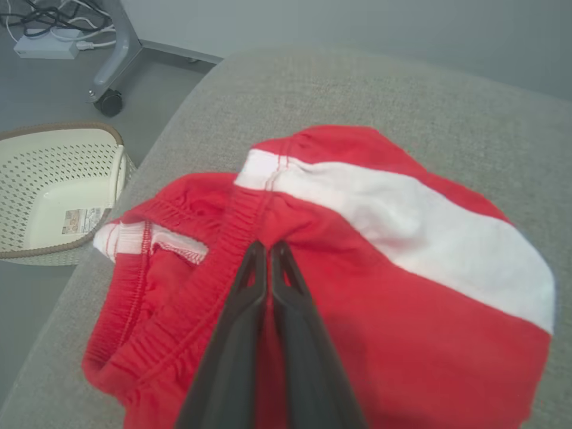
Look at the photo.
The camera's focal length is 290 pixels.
Q: Which of the cream perforated basket at pixel (6, 179) and pixel (555, 169) is at the front, depth-wise? Reply in plain English.
A: It looks like pixel (555, 169) is nearer.
Q: Pick the farther one: the paper label at pixel (82, 221) or pixel (553, 264). Reply in plain English.
A: The more distant is the paper label at pixel (82, 221).
Q: Along the viewing direction, how far away is pixel (552, 389)? Reply in plain English.
A: Roughly 5.5 in from the viewpoint.
Q: Checking: how far is pixel (553, 264) from the cream perforated basket at pixel (6, 179)? Reply in plain English.
A: My estimate is 28.0 in.
Q: At what distance from the camera does pixel (569, 221) appear? Reply in plain English.
A: Looks like 7.0 in.
